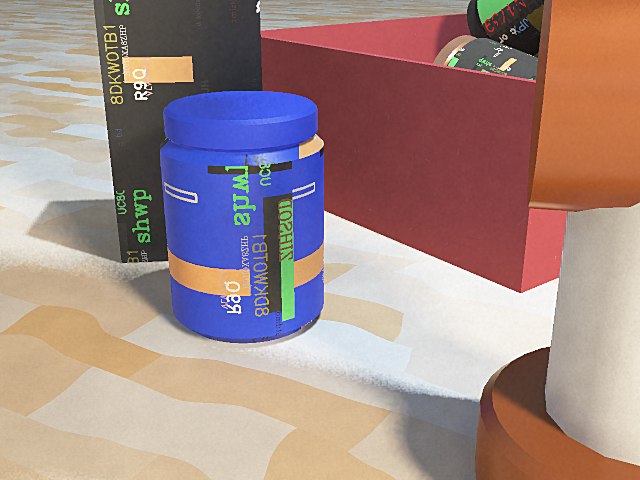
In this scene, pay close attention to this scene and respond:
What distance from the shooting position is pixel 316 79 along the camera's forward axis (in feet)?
1.778

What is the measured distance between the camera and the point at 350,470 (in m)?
0.291

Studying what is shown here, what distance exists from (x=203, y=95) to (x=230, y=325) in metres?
0.120

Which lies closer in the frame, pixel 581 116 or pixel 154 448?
pixel 581 116

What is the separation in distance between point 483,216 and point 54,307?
250 millimetres

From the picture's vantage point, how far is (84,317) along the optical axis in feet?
1.346

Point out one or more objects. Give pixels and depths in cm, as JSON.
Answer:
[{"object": "jar", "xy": [244, 213], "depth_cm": 35.2}]

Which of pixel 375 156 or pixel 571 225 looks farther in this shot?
pixel 375 156

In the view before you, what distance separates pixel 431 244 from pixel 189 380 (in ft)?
0.652

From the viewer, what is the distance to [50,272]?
0.466 metres

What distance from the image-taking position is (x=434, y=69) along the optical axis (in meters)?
0.450

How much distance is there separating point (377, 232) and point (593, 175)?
322 mm

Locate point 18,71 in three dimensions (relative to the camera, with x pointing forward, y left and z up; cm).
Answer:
(118.5, 47.1, 26.3)

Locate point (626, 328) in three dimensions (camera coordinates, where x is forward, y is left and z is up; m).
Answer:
(0.226, -0.091, -0.026)

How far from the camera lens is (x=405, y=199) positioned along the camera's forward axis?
496 millimetres

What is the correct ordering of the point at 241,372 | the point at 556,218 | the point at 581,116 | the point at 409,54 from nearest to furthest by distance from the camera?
the point at 581,116, the point at 241,372, the point at 556,218, the point at 409,54

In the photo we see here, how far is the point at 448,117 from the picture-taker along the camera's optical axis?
0.449 meters

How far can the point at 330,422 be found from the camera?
32.0 cm
